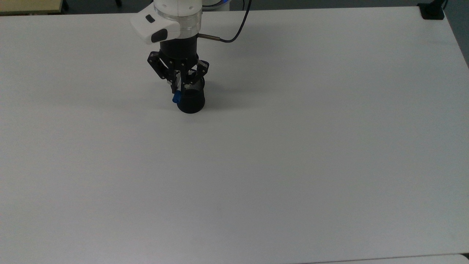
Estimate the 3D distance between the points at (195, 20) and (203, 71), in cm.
13.0
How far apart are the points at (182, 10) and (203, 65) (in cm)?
15.3
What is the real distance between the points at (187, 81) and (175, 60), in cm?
6.3
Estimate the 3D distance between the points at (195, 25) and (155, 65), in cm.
15.4
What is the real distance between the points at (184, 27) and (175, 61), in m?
0.114
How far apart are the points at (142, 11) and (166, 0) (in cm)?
6.3
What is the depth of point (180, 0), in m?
0.555
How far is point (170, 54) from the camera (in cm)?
65.1
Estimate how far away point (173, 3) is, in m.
0.559
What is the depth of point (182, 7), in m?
0.565
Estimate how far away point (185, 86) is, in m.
0.755
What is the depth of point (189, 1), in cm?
56.1
